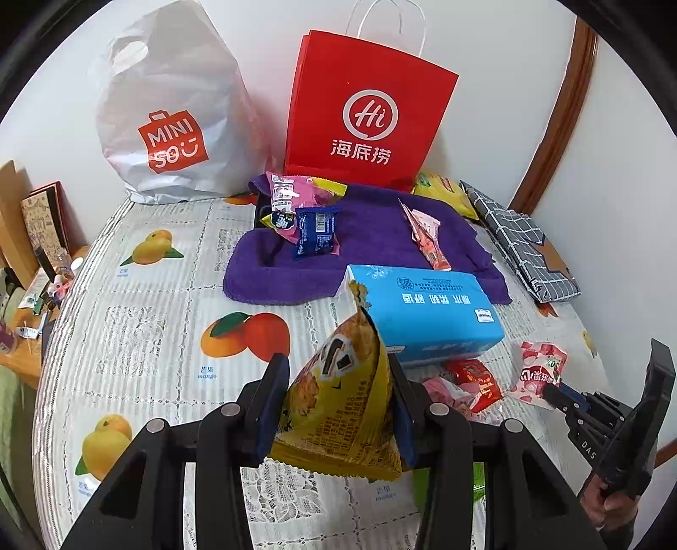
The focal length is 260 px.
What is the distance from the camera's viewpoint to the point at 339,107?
11.85 inches

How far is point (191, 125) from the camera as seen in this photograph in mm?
242

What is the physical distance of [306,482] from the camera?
151 millimetres

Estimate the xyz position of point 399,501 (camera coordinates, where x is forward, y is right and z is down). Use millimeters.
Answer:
(149, 51, 160)

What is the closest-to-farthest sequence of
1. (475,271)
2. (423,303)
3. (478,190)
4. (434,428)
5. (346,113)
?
1. (434,428)
2. (423,303)
3. (346,113)
4. (475,271)
5. (478,190)

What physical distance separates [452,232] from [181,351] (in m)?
0.423

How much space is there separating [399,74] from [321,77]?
0.110 metres

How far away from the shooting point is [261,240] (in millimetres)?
266

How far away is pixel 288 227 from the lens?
0.983ft

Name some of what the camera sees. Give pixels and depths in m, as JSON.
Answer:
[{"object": "dark blue packet", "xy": [317, 233], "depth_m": 0.284}, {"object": "yellow snack bag", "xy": [339, 402], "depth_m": 0.079}]

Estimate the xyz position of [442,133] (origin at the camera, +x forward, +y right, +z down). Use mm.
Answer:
(464, 242, -357)

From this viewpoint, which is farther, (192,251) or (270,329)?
(192,251)

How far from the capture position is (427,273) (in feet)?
0.793

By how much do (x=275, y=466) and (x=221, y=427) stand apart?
127 mm

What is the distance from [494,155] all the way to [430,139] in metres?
0.331

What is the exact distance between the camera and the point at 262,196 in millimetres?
318

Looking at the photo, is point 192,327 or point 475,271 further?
point 475,271

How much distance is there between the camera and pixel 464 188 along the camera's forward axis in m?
0.546
